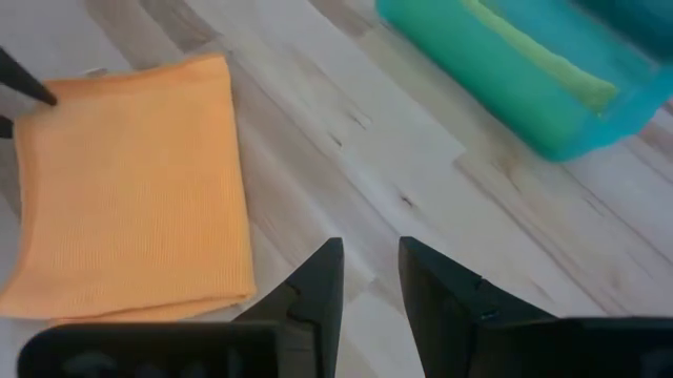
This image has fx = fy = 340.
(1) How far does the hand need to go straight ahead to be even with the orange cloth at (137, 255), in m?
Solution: 0.118m
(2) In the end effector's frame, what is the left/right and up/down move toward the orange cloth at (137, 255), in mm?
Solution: Left 156mm / down 75mm
